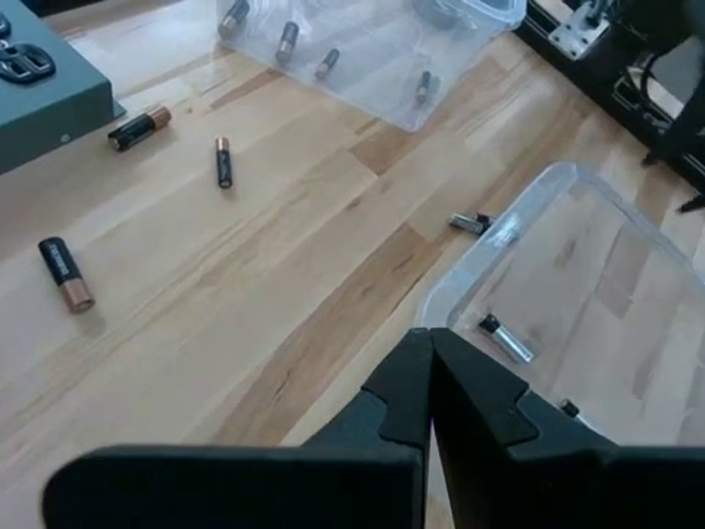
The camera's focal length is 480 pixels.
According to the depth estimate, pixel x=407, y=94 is 0.449m from the camera.
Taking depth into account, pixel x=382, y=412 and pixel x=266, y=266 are 0.300m apart.
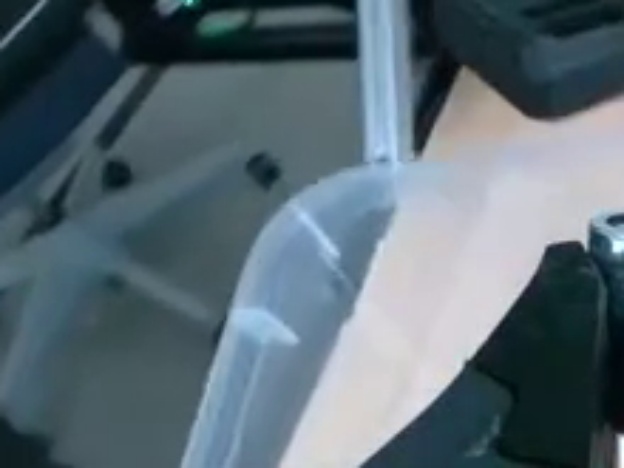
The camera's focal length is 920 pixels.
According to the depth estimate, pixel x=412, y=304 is 0.471m from the camera.
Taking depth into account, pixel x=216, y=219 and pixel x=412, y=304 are 1.550m apart.
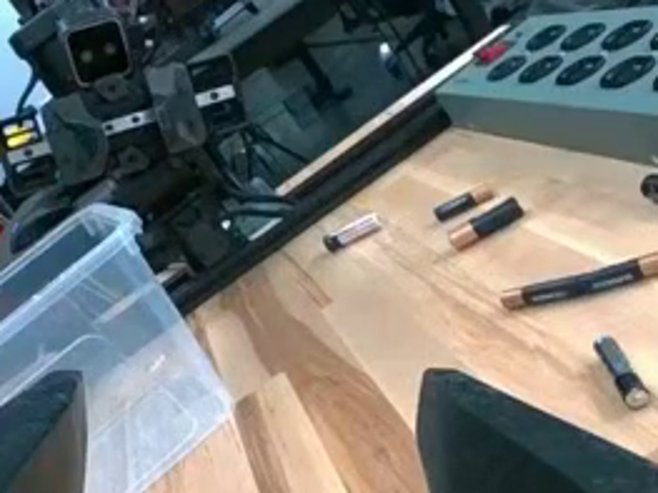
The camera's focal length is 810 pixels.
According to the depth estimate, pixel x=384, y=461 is 0.417m from the camera.
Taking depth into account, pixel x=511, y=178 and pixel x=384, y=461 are 0.270m apart.
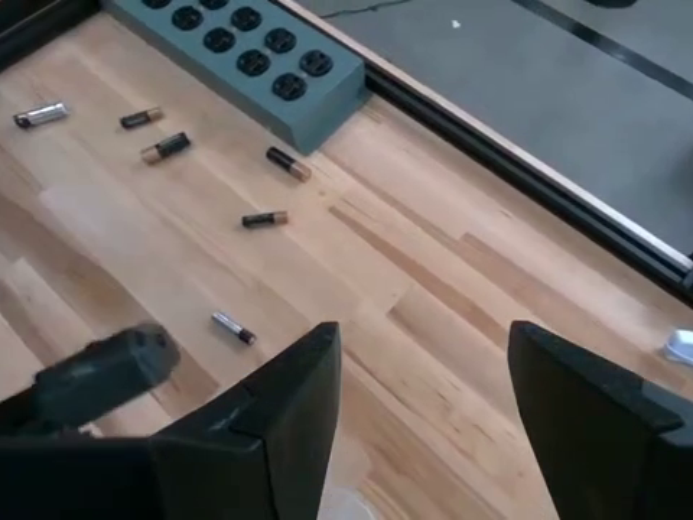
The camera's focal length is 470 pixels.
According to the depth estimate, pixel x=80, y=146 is 0.514m from the camera.
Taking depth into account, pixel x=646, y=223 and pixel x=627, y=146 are 0.300m apart.
